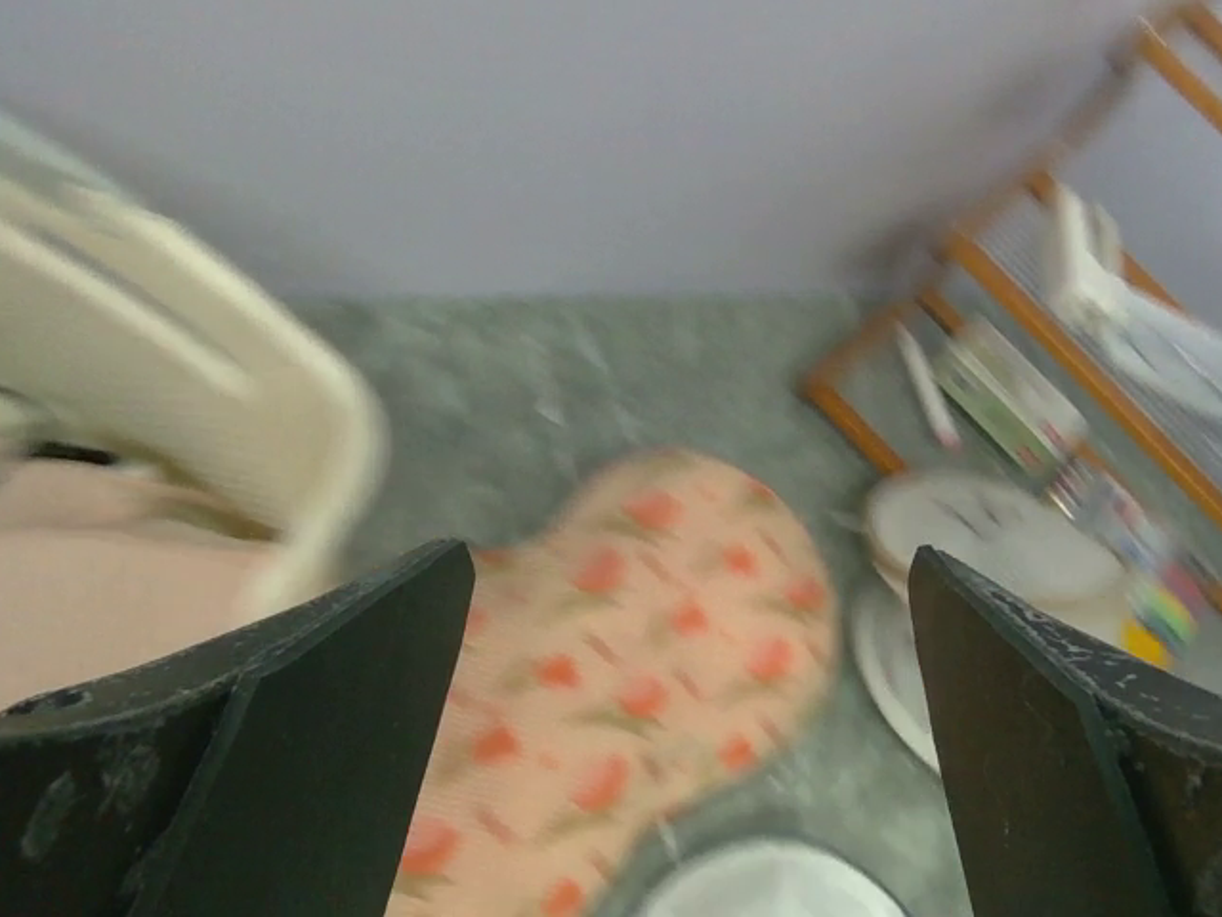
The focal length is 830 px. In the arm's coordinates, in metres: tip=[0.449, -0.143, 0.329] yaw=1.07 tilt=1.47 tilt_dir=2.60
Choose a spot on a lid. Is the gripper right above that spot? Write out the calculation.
Lid: at (772, 877)
Going straight down, the gripper lands at: (482, 817)
Error right in the picture ≈ 0.160 m
Error up in the picture ≈ -0.011 m
Picture right, in the arm's axes = (cos(yaw), sin(yaw)) = (cos(1.07), sin(1.07)) = (0.480, 0.877)
Picture up, in the arm's axes = (-sin(yaw), cos(yaw)) = (-0.877, 0.480)
Move = error right × picture right + error up × picture up = 0.160 × (0.480, 0.877) + (-0.011) × (-0.877, 0.480) = (0.086, 0.135) m
Target = tip + move = (0.449, -0.143) + (0.086, 0.135) = (0.535, -0.008) m
Distance to move = √(0.086² + 0.135²) = 0.160 m
Lined up (within 0.02 m)? 0.160 ≥ 0.02, so no
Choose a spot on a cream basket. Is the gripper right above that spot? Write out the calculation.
Cream basket: at (79, 306)
Going straight down, the gripper lands at: (482, 817)
Error right in the picture ≈ -0.192 m
Error up in the picture ≈ 0.154 m
Picture right, in the arm's axes = (cos(yaw), sin(yaw)) = (cos(1.07), sin(1.07)) = (0.480, 0.877)
Picture up, in the arm's axes = (-sin(yaw), cos(yaw)) = (-0.877, 0.480)
Move = error right × picture right + error up × picture up = -0.192 × (0.480, 0.877) + 0.154 × (-0.877, 0.480) = (-0.227, -0.094) m
Target = tip + move = (0.449, -0.143) + (-0.227, -0.094) = (0.222, -0.237) m
Distance to move = √((-0.227)² + (-0.094)²) = 0.246 m
Lined up (within 0.02 m)? 0.246 ≥ 0.02, so no
